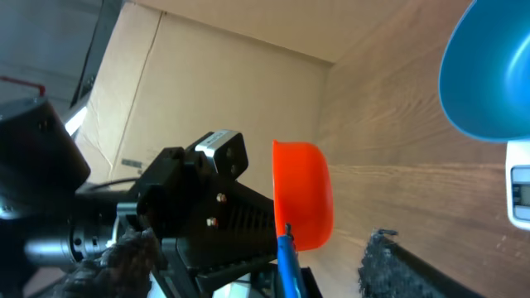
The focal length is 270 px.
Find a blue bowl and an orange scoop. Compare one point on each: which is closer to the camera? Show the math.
Blue bowl: at (484, 71), depth ~ 29.4 cm
Orange scoop: at (301, 174), depth ~ 14.0 cm
Compare the depths: 14.0 < 29.4
Closer to the camera: orange scoop
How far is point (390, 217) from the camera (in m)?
0.50
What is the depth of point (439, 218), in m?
0.39
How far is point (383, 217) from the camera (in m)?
0.52
